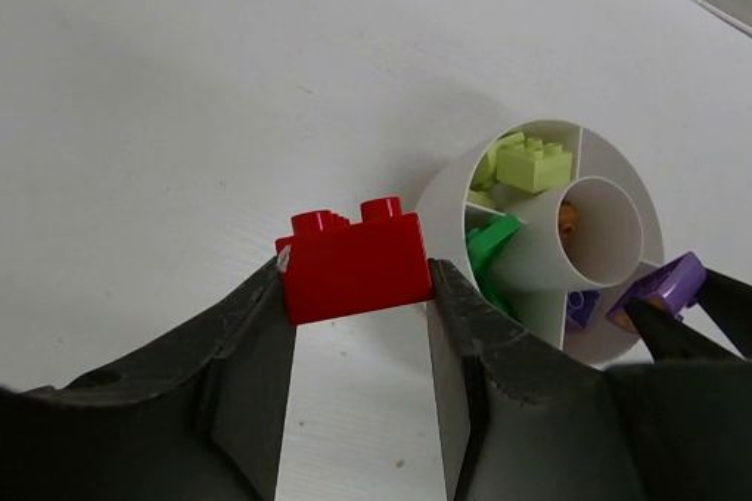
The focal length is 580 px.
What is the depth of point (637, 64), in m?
0.534
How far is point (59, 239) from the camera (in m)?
0.319
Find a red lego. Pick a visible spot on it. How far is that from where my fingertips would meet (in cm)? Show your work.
Where the fingertips would meet: pixel (360, 270), depth: about 14.9 cm
Red lego: pixel (344, 268), depth: about 12.5 cm
Forward = object depth - fingertip depth = 12.5 - 14.9 = -2.4 cm
Right of the fingertips: about -0.3 cm
Down from the fingertips: about -0.3 cm
Total distance = sqrt(forward^2 + right^2 + down^2) = sqrt((-2.4)^2 + (-0.3)^2 + (-0.3)^2) = 2.4 cm
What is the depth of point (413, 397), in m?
0.380
